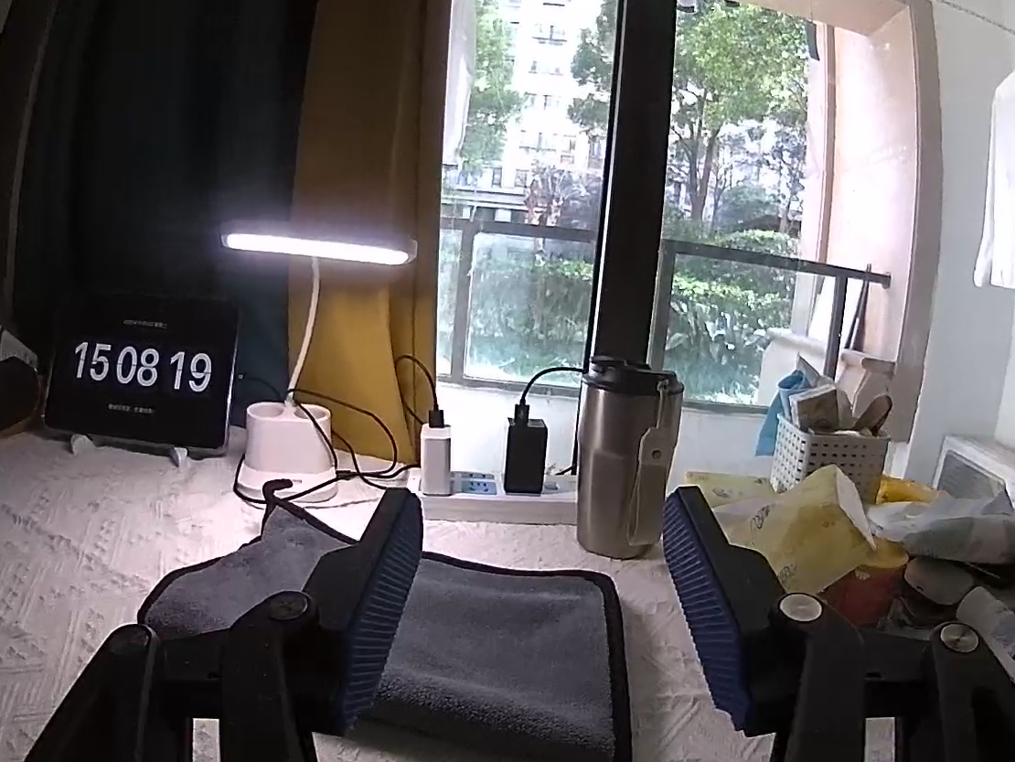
(1) If a person described the desk lamp as being to the left of the power strip here, did they make an error?
Solution: no
(2) In standard image pixel coordinates, would the check x(the power strip) < x(the desk lamp) pass?
Solution: no
